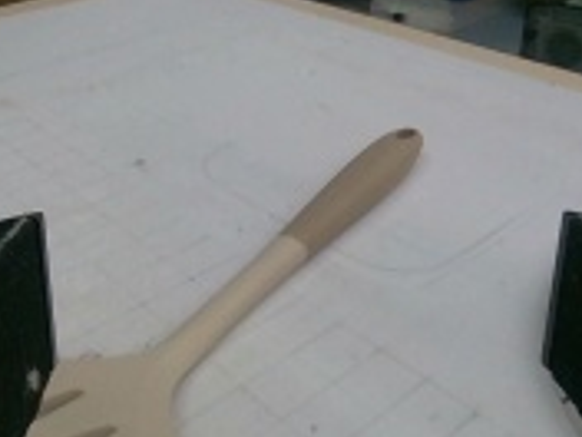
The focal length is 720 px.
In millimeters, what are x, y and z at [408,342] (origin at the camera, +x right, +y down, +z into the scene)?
(40, 44, 257)

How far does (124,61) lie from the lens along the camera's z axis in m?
0.501

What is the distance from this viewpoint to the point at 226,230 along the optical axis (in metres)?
0.317

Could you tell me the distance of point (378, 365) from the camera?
0.247 meters

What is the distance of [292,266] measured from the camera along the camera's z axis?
0.939 ft

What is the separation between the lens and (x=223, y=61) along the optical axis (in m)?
0.499

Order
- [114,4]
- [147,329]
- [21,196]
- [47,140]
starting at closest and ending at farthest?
[147,329] < [21,196] < [47,140] < [114,4]

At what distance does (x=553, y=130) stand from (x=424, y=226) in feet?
0.410

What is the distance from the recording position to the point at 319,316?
0.269 metres

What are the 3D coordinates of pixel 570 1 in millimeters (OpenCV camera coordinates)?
(587, -459, 1591)

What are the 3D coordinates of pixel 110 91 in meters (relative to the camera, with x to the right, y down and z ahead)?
(-0.116, -0.082, 0.454)

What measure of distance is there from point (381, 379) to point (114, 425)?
0.089m

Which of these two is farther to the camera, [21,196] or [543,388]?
[21,196]

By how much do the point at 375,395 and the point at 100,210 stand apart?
0.163 metres

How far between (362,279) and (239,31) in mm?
322

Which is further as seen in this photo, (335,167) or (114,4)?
(114,4)

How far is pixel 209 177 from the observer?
35.8 centimetres

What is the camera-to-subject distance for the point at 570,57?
1.598 meters

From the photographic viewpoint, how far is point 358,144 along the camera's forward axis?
15.29 inches

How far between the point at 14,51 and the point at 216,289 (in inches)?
13.22

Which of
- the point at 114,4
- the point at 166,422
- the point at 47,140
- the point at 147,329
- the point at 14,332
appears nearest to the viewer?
the point at 14,332

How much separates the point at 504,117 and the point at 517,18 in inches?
91.71

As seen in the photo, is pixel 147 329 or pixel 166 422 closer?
pixel 166 422
